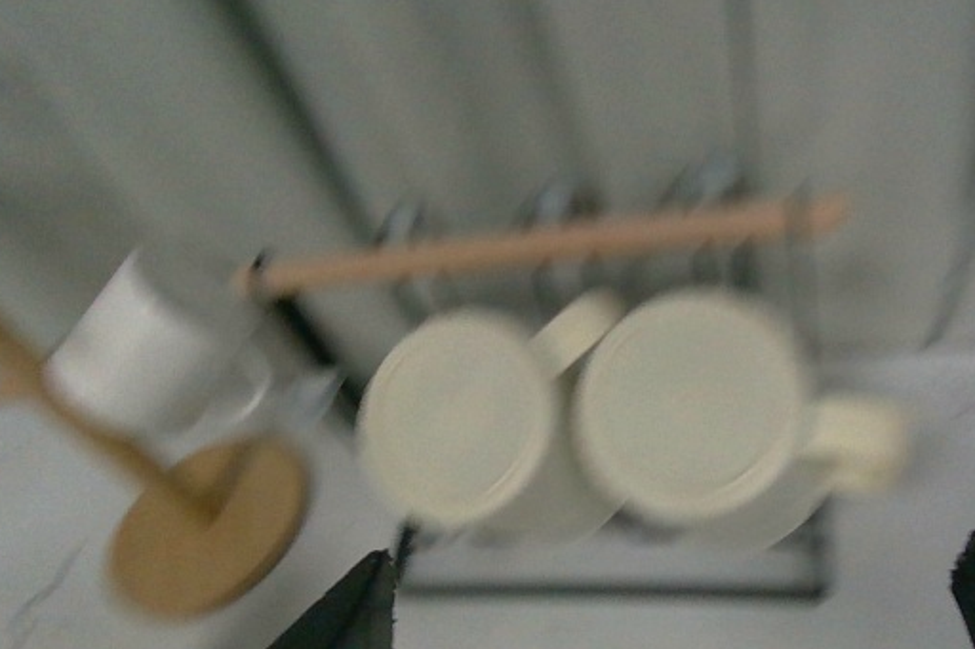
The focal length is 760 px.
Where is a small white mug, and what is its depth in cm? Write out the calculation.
Pixel: (143, 366)
Opposite edges: (117, 429), (227, 286)
Size in the image = √((227 - 117)² + (429 - 286)²) = 180 px
Physical size ≈ 7.6 cm
Depth = focal length × physical size / size in the image = 760 × 7.6 / 180 = 32.1 cm
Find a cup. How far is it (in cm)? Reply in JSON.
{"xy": [463, 442], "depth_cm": 24.6}
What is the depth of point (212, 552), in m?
0.422
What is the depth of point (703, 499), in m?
0.238
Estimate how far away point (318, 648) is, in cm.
7.9
